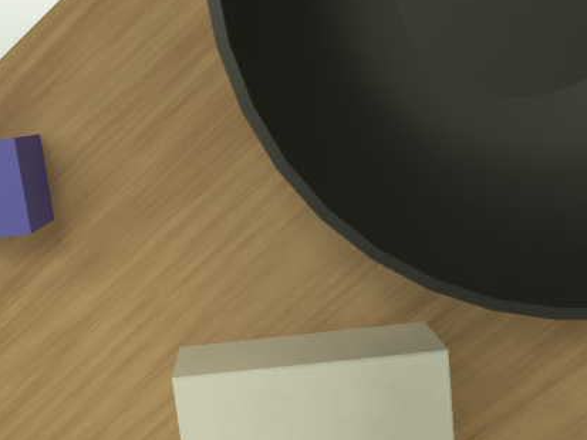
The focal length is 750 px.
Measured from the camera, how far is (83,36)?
22.8cm

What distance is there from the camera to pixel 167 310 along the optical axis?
243 mm

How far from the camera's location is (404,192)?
0.213 metres

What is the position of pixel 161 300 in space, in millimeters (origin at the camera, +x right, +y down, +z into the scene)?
(-43, 26, 242)

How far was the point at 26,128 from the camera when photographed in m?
0.231

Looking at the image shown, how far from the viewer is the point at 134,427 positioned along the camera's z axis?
0.815 feet

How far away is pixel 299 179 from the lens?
181 millimetres

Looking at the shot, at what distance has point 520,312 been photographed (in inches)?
7.46

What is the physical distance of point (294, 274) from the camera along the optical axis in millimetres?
244

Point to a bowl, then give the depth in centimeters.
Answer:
(525, 101), 23.6 centimeters

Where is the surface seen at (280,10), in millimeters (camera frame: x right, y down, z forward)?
(-4, -55, 204)

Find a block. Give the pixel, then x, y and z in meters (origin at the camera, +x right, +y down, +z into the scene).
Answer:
(316, 415), at (0.007, 0.057, 0.220)
